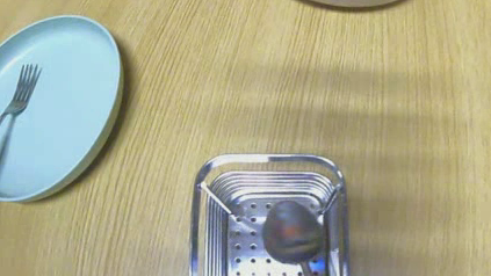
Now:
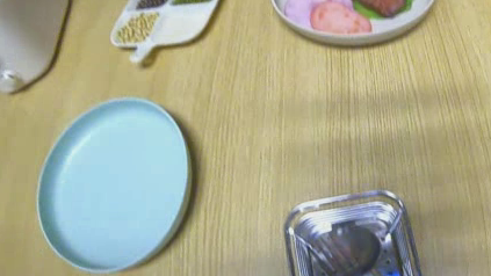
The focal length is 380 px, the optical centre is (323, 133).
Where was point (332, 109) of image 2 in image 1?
[290, 66]
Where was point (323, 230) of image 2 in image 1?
[247, 195]
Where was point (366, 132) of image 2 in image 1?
[320, 97]
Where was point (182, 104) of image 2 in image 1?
[132, 32]
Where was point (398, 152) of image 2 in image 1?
[350, 125]
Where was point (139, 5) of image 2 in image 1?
out of view
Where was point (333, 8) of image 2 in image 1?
out of view
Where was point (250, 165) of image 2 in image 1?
[184, 110]
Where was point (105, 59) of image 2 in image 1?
out of view
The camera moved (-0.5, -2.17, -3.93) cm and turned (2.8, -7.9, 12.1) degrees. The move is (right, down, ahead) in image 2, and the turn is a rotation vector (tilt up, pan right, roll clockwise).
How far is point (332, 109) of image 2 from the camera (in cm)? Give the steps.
Match in image 1: (290, 66)
Lens distortion: too large to triangulate
Estimated depth ≈ 37.7 cm
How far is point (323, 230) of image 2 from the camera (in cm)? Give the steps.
Match in image 1: (247, 195)
Lens distortion: too large to triangulate
Estimated depth ≈ 29.2 cm
